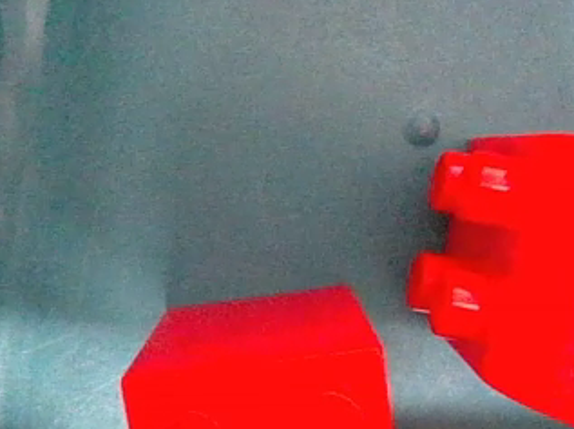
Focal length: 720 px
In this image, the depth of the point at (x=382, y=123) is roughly 11.8 centimeters.
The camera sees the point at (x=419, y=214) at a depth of 11.9 centimeters.
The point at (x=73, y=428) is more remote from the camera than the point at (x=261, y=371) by 4.0 centimeters.
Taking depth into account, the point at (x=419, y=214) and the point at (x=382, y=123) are 1.6 centimeters apart.
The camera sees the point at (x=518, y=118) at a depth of 11.8 centimeters.
